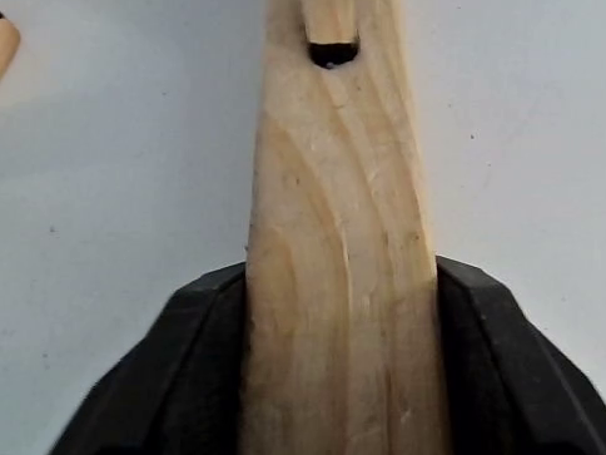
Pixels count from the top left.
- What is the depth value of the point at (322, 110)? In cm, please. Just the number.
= 9.4
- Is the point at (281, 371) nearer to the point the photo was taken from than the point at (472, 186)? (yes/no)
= Yes.
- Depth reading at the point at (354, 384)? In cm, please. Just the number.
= 7.1
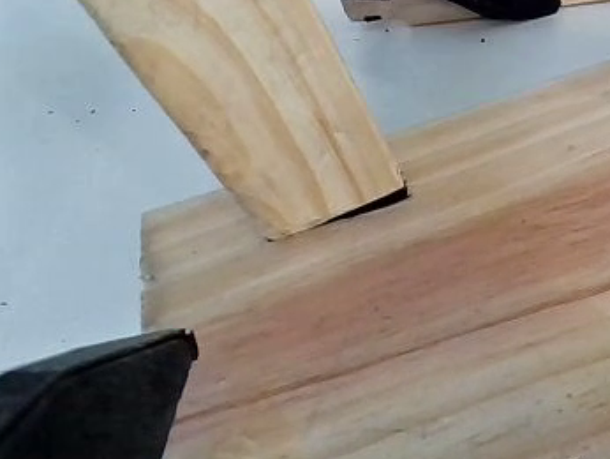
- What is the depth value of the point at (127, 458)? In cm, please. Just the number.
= 8.0
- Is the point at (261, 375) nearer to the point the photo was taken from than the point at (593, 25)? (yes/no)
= Yes.
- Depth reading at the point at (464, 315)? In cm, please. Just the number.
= 11.6
